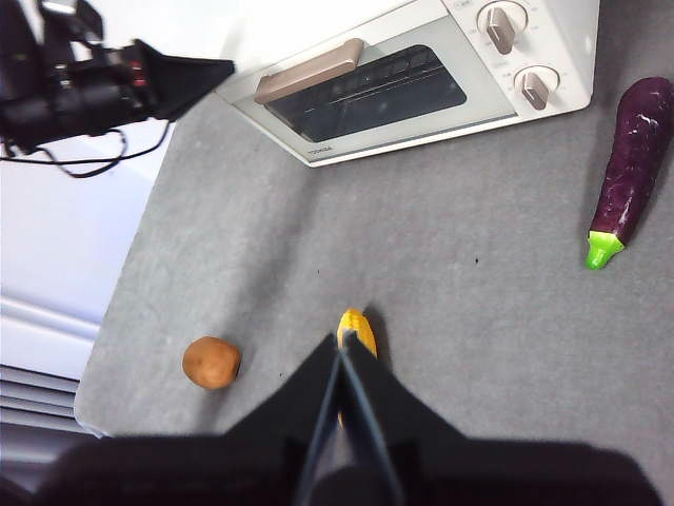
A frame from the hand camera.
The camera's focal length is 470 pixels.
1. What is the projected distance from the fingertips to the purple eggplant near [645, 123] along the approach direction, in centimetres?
27.6 centimetres
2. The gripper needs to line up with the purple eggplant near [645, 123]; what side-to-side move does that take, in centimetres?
Right 24.0 centimetres
